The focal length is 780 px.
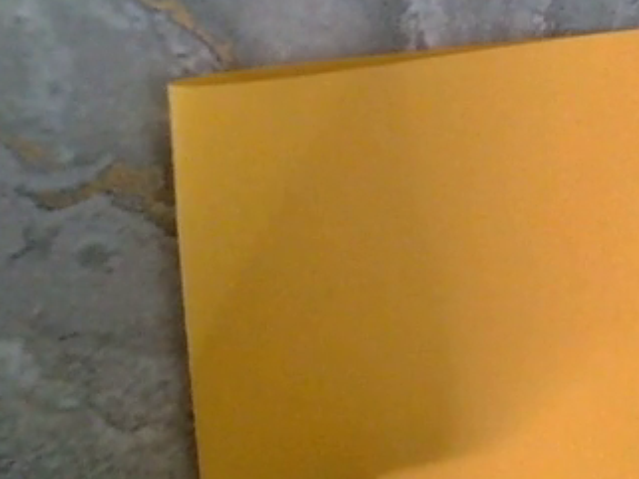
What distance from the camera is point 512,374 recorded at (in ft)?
0.314

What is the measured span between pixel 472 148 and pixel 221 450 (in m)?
0.040

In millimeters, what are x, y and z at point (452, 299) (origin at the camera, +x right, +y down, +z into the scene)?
(15, 7, 86)

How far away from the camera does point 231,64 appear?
0.066 metres

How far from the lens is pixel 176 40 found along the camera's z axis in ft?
0.208

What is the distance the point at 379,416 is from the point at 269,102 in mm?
38

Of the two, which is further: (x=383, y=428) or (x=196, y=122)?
(x=383, y=428)

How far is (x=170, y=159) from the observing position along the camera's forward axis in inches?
2.61

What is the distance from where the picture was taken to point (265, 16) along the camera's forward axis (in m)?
0.066

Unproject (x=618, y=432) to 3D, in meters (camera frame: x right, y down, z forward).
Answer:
(0.045, 0.029, 0.112)

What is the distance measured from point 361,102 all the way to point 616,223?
0.142 feet

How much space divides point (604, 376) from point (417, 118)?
53 mm

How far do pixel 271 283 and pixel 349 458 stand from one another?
0.025 m

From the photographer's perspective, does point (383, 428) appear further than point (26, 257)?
Yes

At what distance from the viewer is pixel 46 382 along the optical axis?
6.7 cm

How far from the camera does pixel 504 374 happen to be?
9.5cm

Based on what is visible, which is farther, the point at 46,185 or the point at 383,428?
the point at 383,428

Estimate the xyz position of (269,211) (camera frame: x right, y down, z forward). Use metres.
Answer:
(-0.004, -0.003, 0.072)

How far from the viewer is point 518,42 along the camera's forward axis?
82 mm

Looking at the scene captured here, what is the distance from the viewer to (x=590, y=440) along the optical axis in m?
0.109

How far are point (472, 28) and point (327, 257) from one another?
2.8 cm
